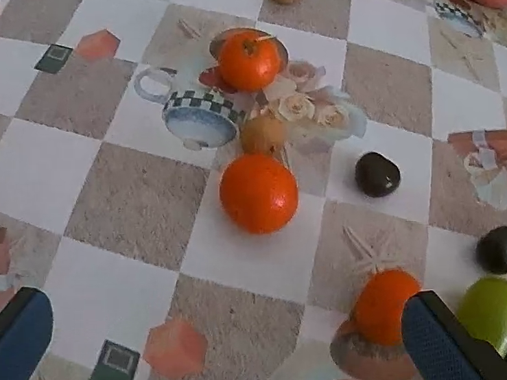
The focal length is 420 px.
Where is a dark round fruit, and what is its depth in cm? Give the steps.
Location: (378, 177)
Edges: (356, 163), (395, 189)
Apparent size = sqrt((395 - 356)^2 + (189 - 163)^2) = 47 px
True size: about 2.6 cm
Depth = focal length * true size / apparent size = 420 * 2.6 / 47 = 23.2 cm
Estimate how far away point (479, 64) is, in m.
0.288
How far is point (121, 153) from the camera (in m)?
0.240
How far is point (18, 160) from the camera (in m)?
0.234
